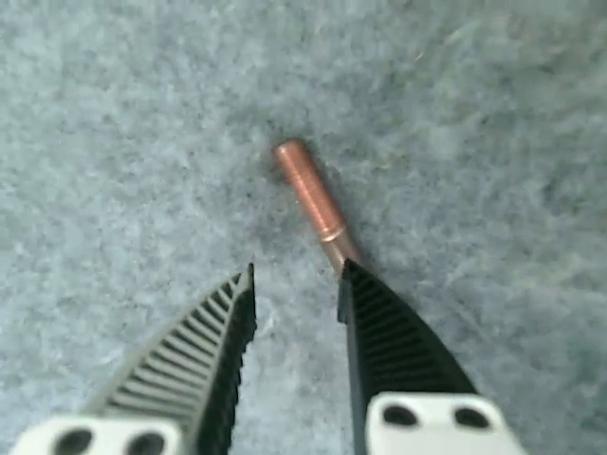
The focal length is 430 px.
Q: Measured from the camera, is the spot at <286, 387> farther than the spot at <73, 43>? (yes/no)
A: Yes
Q: Determine whether the copper-coloured metal bolt at <312, 194> is positioned at a distance of less than 6.2 centimetres from the camera. (yes/no)
A: No
Q: Checking: how far is the spot at <271, 206> from my camera right now? No need to be exact.
A: The camera is separated from the spot at <271, 206> by 14 centimetres.
Q: I'd like the distance from the camera to the spot at <475, 243>. No need to be exact.
A: The distance from the camera to the spot at <475, 243> is 14 centimetres.
Q: Please give distance of the copper-coloured metal bolt at <312, 194> from the spot at <286, 387>. No need to be exact.
A: A straight line from the copper-coloured metal bolt at <312, 194> to the spot at <286, 387> would be 8 centimetres long.
